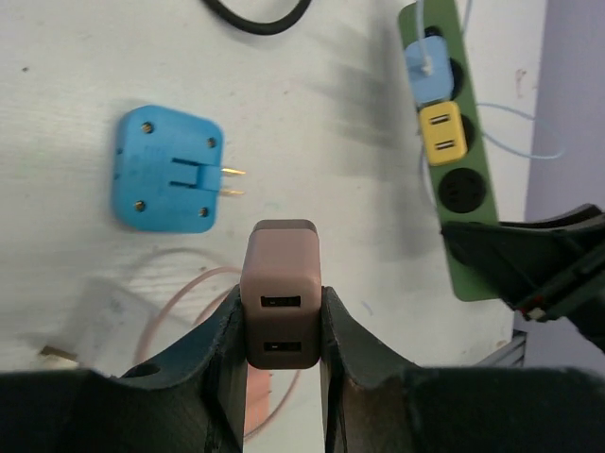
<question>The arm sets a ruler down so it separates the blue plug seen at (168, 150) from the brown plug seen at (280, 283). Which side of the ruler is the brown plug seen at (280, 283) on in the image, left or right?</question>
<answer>right</answer>
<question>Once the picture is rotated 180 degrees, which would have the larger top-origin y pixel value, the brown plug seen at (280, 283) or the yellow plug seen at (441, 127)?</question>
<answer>the yellow plug</answer>
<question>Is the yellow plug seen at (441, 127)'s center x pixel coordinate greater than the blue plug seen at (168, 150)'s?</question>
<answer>yes</answer>
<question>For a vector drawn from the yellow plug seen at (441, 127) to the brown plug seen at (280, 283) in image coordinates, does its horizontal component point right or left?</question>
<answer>left</answer>
